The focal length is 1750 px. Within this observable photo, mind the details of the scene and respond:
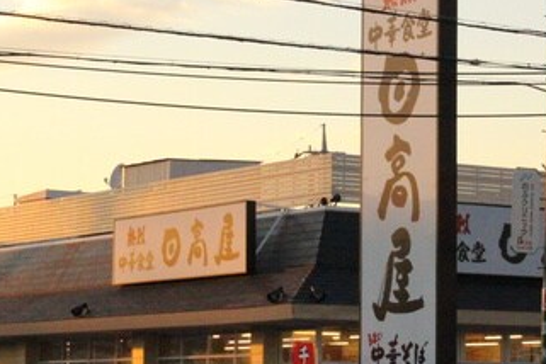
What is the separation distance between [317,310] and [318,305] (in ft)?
0.37

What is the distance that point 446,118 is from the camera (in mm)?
23743

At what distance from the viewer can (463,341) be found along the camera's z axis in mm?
37307

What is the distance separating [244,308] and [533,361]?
7708 mm

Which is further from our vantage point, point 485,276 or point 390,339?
point 485,276

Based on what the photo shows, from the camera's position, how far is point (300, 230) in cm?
3530

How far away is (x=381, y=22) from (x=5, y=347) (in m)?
21.3

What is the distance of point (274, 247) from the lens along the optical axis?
35.7 meters

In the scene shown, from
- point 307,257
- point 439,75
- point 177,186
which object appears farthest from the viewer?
point 177,186

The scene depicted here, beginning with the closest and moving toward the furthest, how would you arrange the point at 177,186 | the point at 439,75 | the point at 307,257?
1. the point at 439,75
2. the point at 307,257
3. the point at 177,186

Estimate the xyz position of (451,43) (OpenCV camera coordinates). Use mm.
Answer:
(2441, -1899, 23871)

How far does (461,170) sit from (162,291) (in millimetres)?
7960

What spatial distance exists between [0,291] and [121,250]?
615cm

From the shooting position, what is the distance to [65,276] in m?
41.8

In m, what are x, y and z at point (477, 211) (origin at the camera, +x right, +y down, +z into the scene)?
(4.15, 0.61, 35.48)

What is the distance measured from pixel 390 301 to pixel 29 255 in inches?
824

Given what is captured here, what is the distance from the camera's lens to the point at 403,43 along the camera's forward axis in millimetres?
24604

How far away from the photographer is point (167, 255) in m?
37.2

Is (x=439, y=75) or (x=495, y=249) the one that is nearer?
(x=439, y=75)

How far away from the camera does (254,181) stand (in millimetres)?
39761

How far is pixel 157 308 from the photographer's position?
3662 cm

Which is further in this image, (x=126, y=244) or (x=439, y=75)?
(x=126, y=244)

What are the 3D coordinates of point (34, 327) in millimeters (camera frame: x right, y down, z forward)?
(-5314, 3256, 39618)
